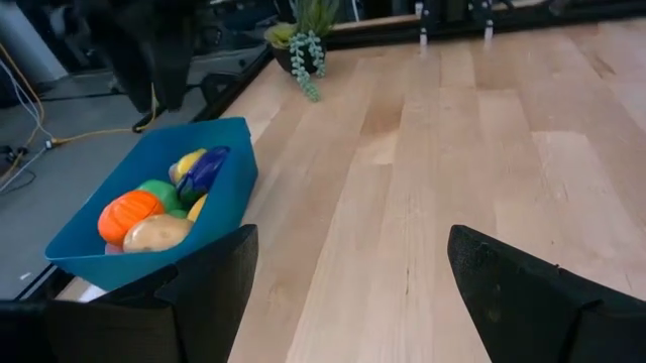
**distance gripper fingertips→the blue tupperware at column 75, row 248, in millimetres? A rough figure will do.**
273 mm.

**State the lateral offset of the tan potato at column 159, row 232 with respect to the gripper tips. Answer in millimetres. A rough figure will do.**
Left by 137 mm.

**How much more forward travel do the fingers need to be level with the tan potato at column 159, row 232, in millimetres? A rough figure will do.**
123 mm.

